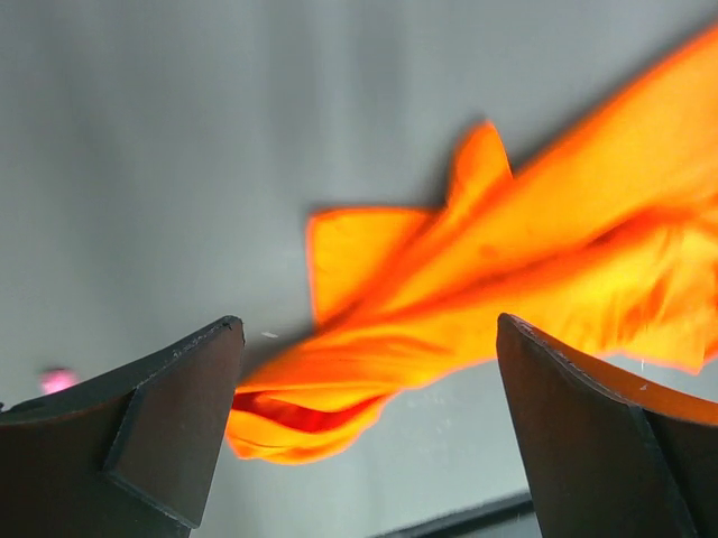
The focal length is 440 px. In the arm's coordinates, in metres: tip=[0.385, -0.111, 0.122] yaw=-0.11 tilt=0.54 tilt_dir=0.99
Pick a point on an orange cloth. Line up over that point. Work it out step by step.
Orange cloth: at (591, 246)
Spot straight below the gripper: (322, 237)
Offset right in the picture ≈ 0.160 m
Offset up in the picture ≈ -0.015 m
Picture right, in the arm's axes = (cos(yaw), sin(yaw)) = (cos(-0.11), sin(-0.11)) = (0.994, -0.110)
Picture up, in the arm's axes = (-sin(yaw), cos(yaw)) = (0.110, 0.994)
Move = offset right × picture right + offset up × picture up = 0.160 × (0.994, -0.110) + (-0.015) × (0.110, 0.994) = (0.157, -0.033) m
Goal = tip + move = (0.385, -0.111) + (0.157, -0.033) = (0.542, -0.144) m
Length of the move = √(0.157² + (-0.033)²) = 0.160 m
Lined up before moving (within 0.02 m)? 0.160 ≥ 0.02, so no
